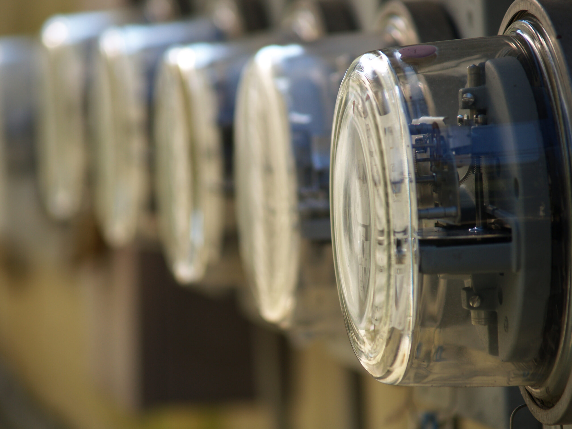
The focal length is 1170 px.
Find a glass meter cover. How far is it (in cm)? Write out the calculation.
Pixel: (130, 121)
Edges: (109, 243), (147, 25)
Size in the image = sqrt((147 - 109)^2 + (243 - 25)^2) = 221 px
True size: about 16.1 cm
Depth = focal length * true size / size in the image = 1170 * 16.1 / 221 = 85.2 cm
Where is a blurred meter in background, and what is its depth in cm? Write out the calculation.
Pixel: (68, 103)
Edges: (52, 216), (80, 13)
Size in the image = sqrt((80 - 52)^2 + (216 - 13)^2) = 205 px
True size: about 17.5 cm
Depth = focal length * true size / size in the image = 1170 * 17.5 / 205 = 99.9 cm
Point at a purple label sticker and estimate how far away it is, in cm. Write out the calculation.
Pixel: (417, 51)
Edges: (399, 53), (436, 49)
Size in the image = sqrt((436 - 399)^2 + (53 - 49)^2) = 37 px
True size: about 1.7 cm
Depth = focal length * true size / size in the image = 1170 * 1.7 / 37 = 53.8 cm
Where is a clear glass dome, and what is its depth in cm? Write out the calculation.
Pixel: (447, 214)
Edges: (438, 42), (459, 385)
Size in the image = sqrt((459 - 438)^2 + (385 - 42)^2) = 344 px
True size: about 14.9 cm
Depth = focal length * true size / size in the image = 1170 * 14.9 / 344 = 50.7 cm
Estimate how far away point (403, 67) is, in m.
0.522
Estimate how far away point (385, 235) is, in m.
0.500
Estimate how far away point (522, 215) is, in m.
0.498
